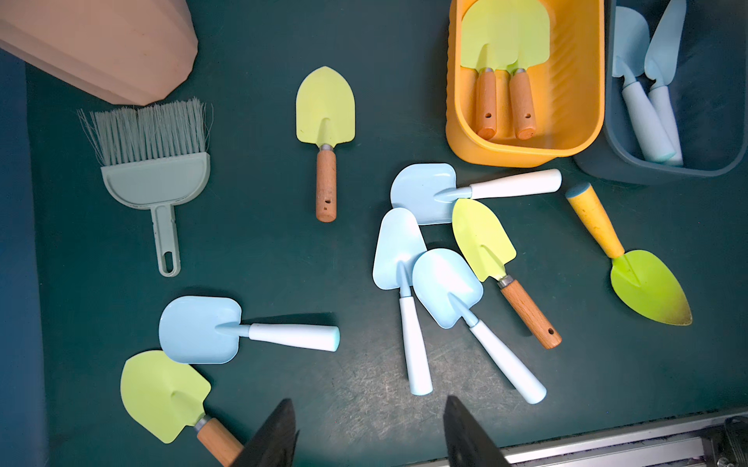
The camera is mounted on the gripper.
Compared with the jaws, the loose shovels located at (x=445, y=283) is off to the right.
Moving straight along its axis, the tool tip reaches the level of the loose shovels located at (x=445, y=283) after 19.8 centimeters.
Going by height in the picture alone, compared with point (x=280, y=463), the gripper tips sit higher.
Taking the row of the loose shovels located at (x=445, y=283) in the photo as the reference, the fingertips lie below it.
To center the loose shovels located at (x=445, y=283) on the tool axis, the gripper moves 9.0 centimeters to the right and 8.9 centimeters down.
